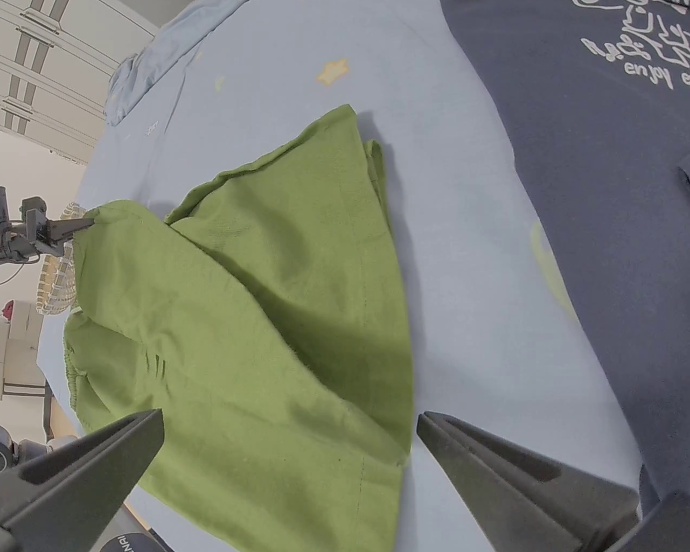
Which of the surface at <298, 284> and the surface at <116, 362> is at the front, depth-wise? the surface at <298, 284>
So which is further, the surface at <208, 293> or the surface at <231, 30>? the surface at <231, 30>
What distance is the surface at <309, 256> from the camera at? 16.5 cm
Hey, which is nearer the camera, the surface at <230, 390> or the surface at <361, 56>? the surface at <230, 390>
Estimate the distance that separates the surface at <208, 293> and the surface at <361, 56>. 23.1 cm
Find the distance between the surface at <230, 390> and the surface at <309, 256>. 9.8 cm
